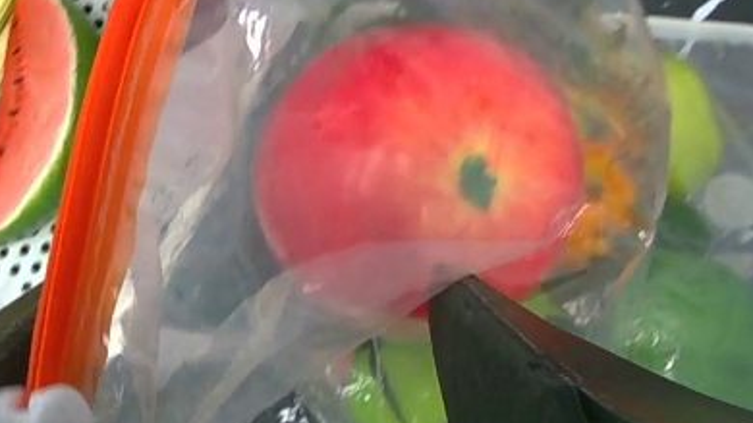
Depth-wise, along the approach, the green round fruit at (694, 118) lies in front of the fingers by 15.6 centimetres.
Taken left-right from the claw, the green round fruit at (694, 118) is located 19.1 centimetres to the right.
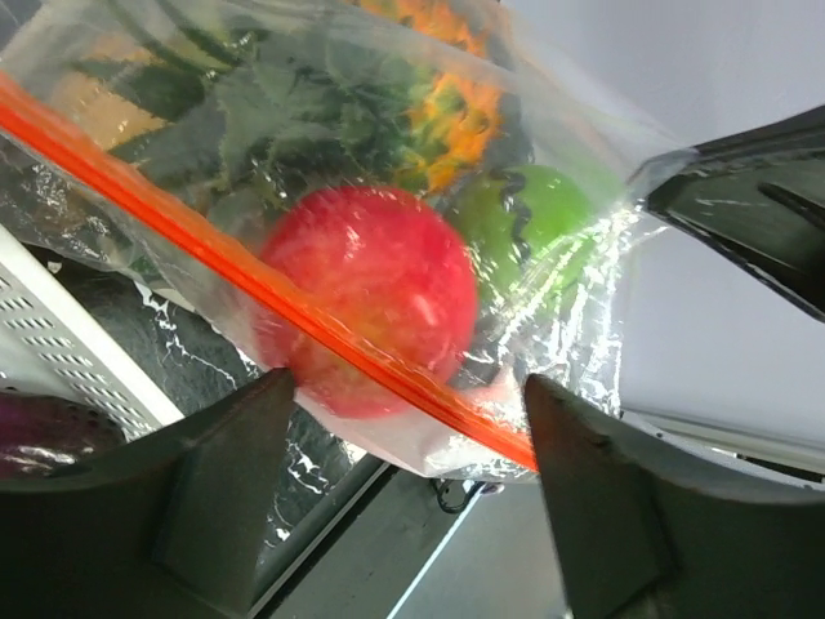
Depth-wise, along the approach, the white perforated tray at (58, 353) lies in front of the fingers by 5.5 centimetres.
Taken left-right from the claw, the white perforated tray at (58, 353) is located 16.7 centimetres to the left.
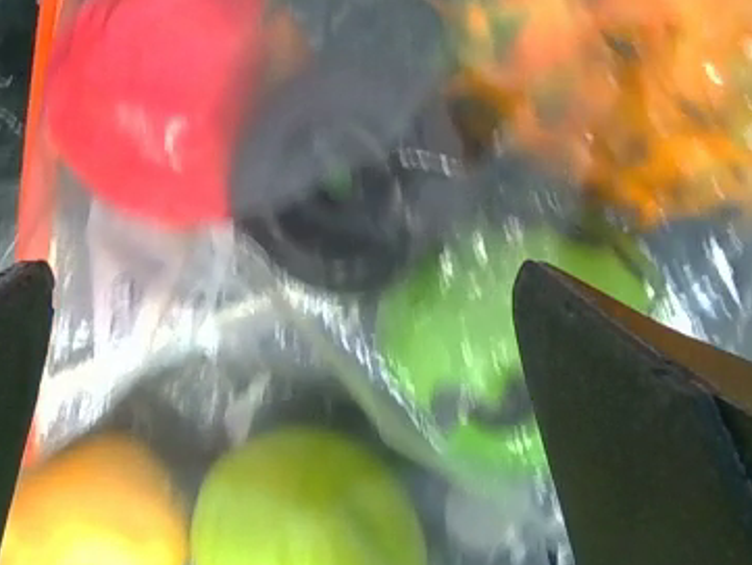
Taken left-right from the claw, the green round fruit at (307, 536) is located 0.7 centimetres to the right.
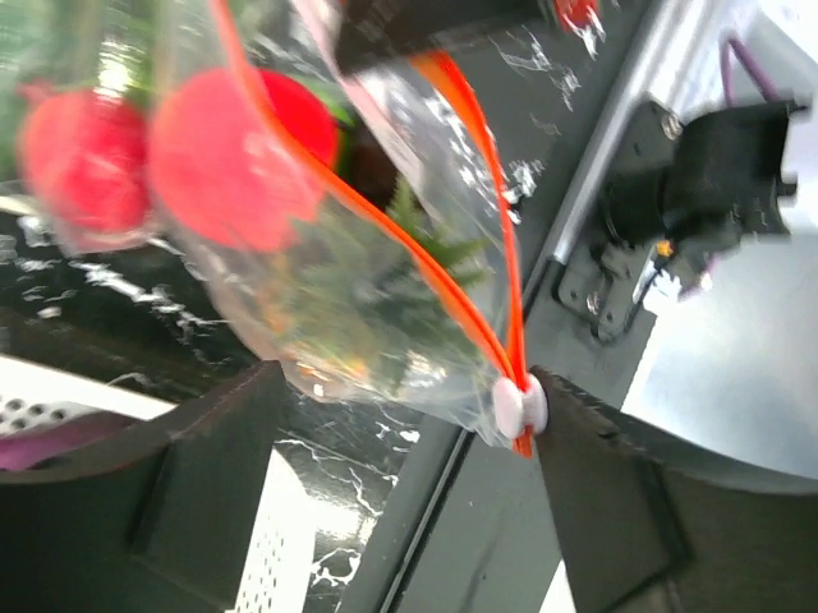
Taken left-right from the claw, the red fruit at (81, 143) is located 16.5 centimetres to the left.
